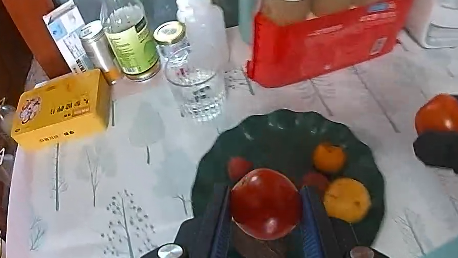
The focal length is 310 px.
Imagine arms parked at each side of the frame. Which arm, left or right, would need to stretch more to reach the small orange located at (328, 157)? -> left
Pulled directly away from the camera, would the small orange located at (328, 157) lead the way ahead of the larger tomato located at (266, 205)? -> yes
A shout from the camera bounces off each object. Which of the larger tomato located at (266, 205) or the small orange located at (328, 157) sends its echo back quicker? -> the larger tomato
